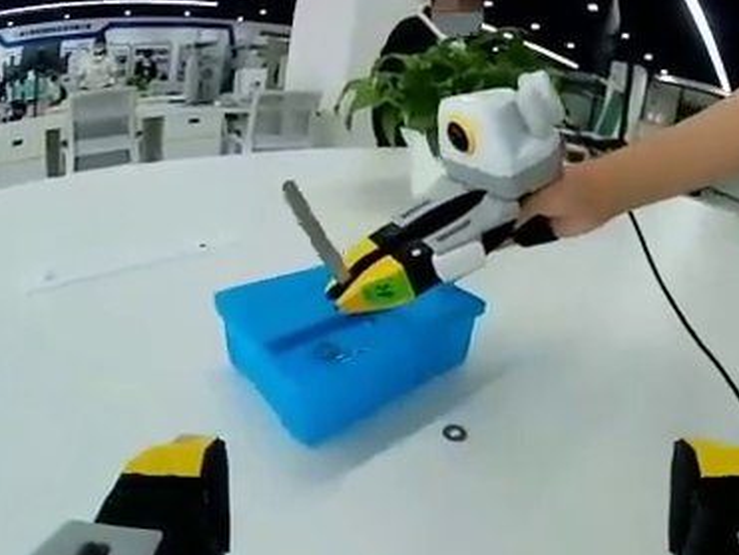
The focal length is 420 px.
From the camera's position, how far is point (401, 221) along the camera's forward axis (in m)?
0.298

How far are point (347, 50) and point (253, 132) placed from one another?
111.2 centimetres

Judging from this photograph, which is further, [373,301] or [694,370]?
[694,370]

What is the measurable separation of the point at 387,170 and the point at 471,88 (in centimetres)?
44.3

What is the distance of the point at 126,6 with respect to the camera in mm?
4198

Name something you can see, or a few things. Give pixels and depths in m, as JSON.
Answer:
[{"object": "container", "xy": [301, 363], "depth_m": 0.303}, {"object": "loose washer", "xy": [457, 430], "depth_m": 0.253}]

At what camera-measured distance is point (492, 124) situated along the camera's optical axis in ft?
0.783

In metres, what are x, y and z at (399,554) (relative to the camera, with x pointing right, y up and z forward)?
(0.008, -0.134, 0.171)

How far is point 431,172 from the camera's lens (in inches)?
29.59

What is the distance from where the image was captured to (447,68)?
65.3 centimetres

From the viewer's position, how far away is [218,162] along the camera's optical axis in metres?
0.973

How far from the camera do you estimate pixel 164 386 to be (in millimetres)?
266

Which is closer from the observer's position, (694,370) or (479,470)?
(479,470)

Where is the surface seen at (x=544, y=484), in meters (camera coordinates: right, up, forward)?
(0.096, -0.123, 0.209)

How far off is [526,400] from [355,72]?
10.887 ft

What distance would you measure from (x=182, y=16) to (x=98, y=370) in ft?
20.942

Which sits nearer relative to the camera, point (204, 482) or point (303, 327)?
point (204, 482)

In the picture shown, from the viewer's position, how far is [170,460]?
0.091 m
